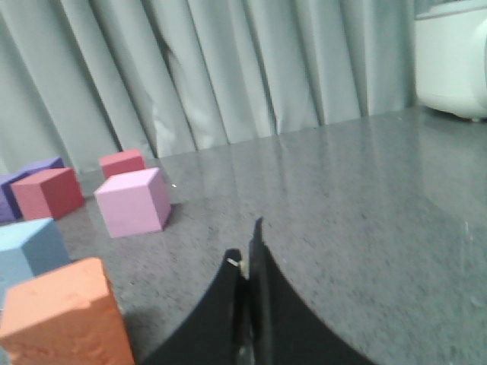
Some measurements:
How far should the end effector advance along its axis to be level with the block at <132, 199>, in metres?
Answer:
About 0.295 metres
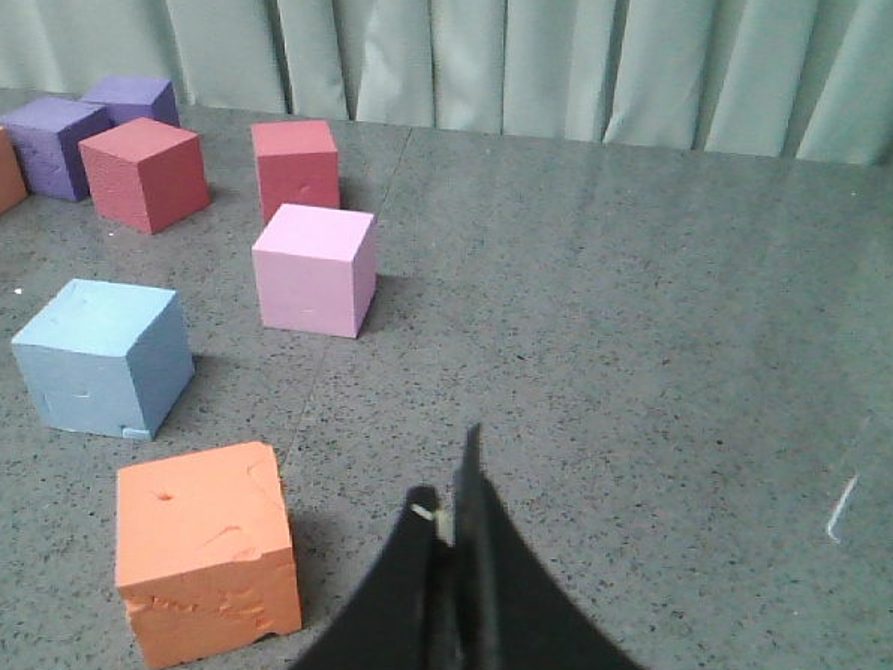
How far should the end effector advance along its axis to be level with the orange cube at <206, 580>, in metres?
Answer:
About 0.130 metres
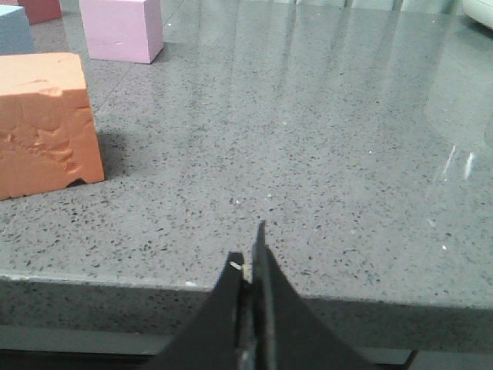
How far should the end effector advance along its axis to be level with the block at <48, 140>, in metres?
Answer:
About 0.097 metres
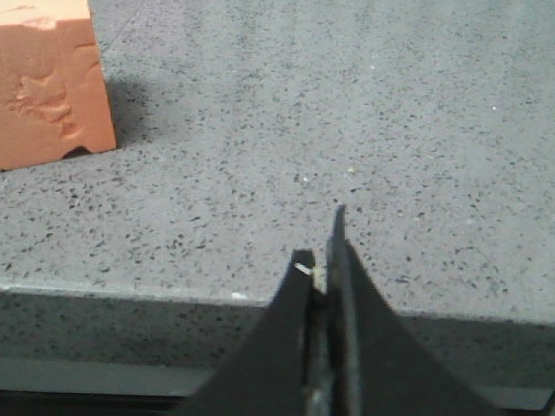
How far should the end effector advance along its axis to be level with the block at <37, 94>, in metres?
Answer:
About 0.096 metres
